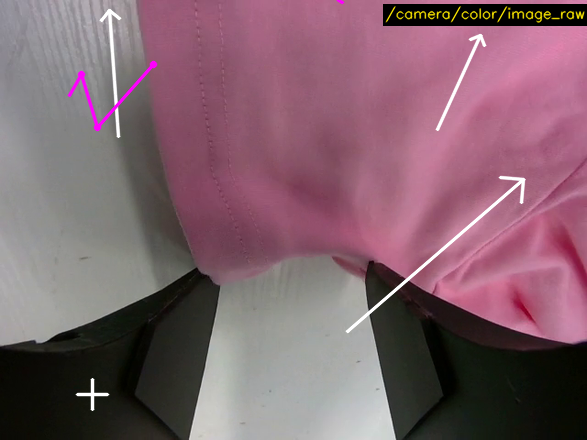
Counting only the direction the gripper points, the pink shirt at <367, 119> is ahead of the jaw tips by 2.9 centimeters.
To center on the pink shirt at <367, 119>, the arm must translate right.
